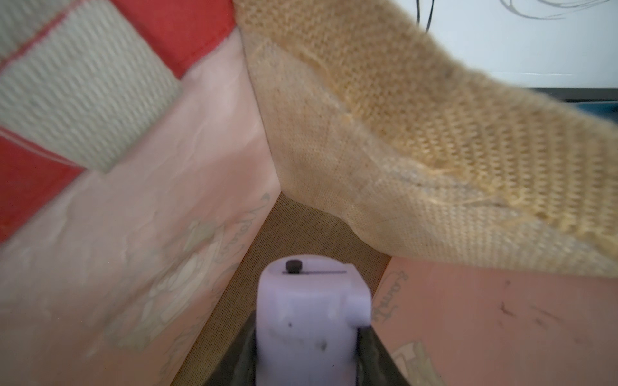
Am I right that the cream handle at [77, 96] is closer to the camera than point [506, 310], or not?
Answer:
yes
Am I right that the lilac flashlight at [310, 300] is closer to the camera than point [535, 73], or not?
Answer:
yes
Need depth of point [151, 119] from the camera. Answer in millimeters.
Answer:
roughly 75mm
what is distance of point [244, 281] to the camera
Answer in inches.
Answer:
roughly 10in
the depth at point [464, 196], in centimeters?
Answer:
roughly 7cm
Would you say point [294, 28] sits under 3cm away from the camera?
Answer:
no
